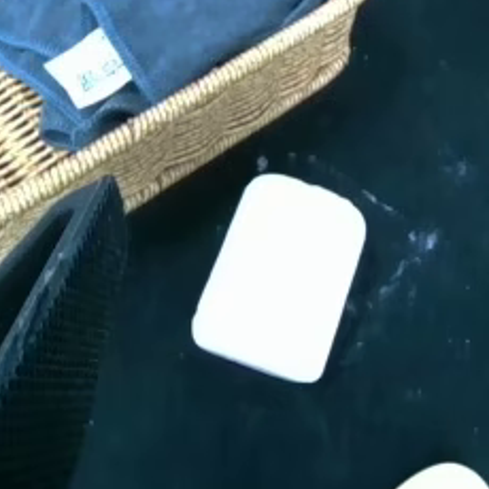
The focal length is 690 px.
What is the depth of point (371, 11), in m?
0.386
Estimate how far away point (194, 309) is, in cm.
31.1
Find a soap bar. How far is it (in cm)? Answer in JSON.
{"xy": [273, 302], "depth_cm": 29.5}
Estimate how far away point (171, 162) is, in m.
0.313
